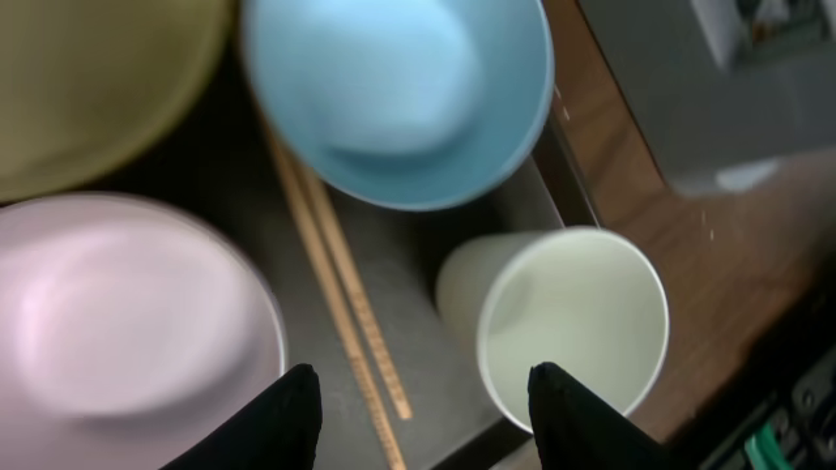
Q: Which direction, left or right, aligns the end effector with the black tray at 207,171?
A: Left.
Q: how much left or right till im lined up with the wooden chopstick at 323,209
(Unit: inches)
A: Left: 1.8 in.
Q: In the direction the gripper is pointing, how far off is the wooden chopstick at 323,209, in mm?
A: 113 mm.
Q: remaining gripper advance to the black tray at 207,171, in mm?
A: 110 mm.
